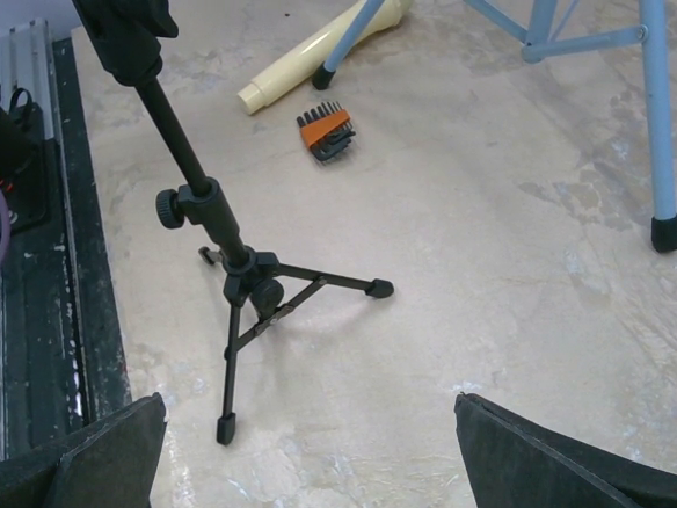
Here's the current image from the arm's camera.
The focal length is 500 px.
Input: With the picture turned half a revolution, where would the thin shaft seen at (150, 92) lie relative to the gripper, left or right?
Output: right
Input: Suppose the thin shaft stays put and the gripper edges right from the camera's view. Does the gap between them shrink?
Output: no
